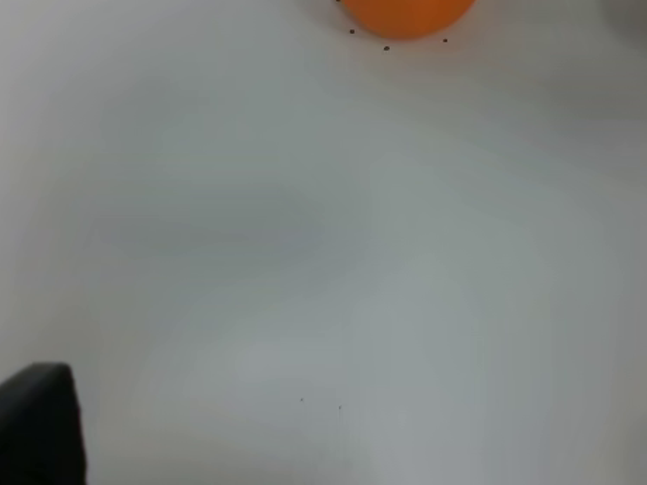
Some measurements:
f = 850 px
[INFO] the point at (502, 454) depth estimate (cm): 36.2
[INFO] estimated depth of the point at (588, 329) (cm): 38.8
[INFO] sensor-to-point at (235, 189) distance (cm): 43.7
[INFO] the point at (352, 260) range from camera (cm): 41.2
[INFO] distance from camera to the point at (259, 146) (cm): 45.0
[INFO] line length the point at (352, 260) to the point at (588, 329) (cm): 11.5
